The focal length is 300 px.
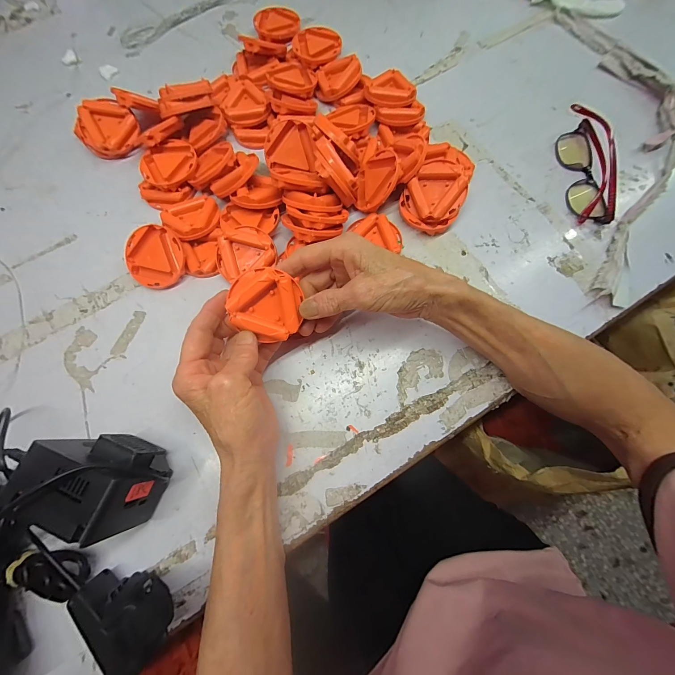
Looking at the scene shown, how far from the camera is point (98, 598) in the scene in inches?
8.43

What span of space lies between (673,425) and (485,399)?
0.424 feet

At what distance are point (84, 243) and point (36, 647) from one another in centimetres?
37.6

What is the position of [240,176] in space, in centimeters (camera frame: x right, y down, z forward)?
(-10.4, -17.2, 32.4)

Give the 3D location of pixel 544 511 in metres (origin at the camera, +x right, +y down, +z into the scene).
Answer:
(0.665, 0.559, 0.973)

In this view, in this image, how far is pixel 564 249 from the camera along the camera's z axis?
12.90 inches

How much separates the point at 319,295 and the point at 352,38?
0.439m

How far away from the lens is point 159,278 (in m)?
0.323

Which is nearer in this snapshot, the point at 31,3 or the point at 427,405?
the point at 427,405

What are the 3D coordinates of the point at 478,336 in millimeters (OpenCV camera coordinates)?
(120, -1, 256)

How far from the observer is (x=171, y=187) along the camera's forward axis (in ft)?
1.136

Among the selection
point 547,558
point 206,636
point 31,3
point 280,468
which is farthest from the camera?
point 31,3

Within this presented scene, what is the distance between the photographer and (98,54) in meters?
0.439

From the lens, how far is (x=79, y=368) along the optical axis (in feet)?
1.002

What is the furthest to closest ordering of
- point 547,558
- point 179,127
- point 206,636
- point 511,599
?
point 547,558 → point 179,127 → point 511,599 → point 206,636

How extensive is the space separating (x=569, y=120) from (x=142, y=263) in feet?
1.743

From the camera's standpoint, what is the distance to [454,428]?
278mm

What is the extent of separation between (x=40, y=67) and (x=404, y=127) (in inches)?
20.71

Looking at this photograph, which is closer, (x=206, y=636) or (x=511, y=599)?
(x=206, y=636)

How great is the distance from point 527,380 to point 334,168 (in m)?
0.270

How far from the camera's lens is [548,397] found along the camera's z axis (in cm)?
26.3

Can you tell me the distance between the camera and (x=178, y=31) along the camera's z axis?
0.445 metres

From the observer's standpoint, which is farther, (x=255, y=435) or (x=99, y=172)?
(x=99, y=172)
